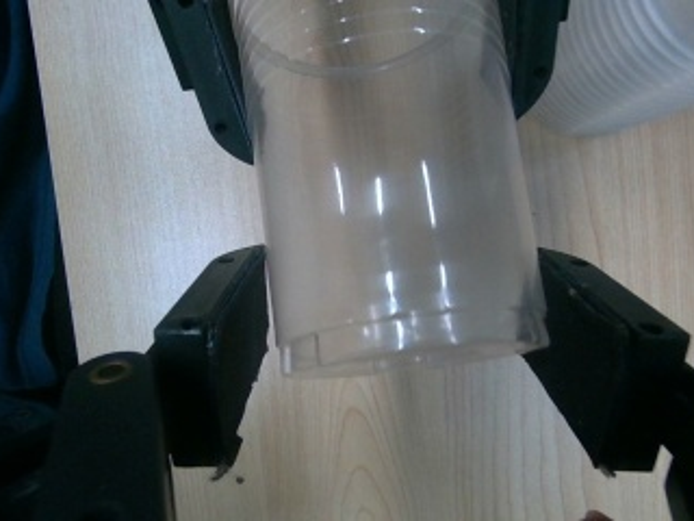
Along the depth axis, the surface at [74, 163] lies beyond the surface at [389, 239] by 12.8 cm.
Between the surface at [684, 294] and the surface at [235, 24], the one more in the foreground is the surface at [235, 24].
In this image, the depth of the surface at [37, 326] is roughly 28.1 cm.
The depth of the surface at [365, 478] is 23.1 cm.
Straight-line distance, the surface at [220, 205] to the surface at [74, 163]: 6.8 cm.
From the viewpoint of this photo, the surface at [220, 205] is 21.8 cm away.
